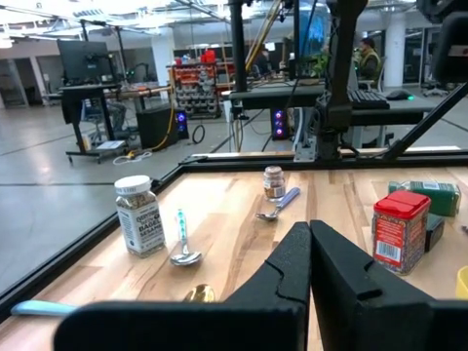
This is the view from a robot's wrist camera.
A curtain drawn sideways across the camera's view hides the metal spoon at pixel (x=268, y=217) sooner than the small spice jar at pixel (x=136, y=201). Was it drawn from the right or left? Right
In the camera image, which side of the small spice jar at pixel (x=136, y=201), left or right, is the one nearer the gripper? Right
